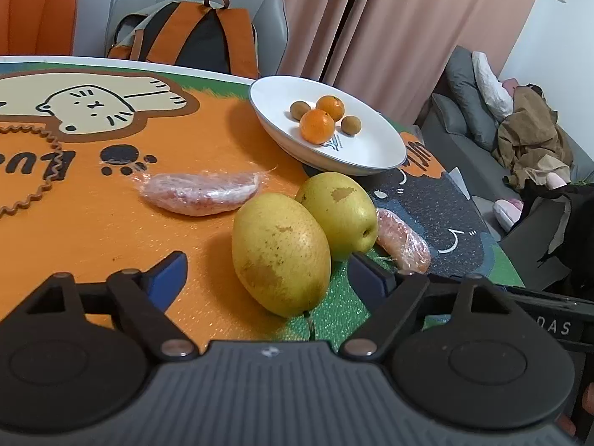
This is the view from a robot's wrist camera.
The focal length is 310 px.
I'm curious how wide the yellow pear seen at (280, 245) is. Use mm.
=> 57 mm.
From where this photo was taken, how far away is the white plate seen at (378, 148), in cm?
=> 39 cm.
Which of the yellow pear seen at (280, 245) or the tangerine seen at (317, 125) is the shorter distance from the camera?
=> The yellow pear.
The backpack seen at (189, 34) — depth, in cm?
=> 63 cm.
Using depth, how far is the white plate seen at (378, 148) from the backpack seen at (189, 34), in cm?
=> 50 cm.
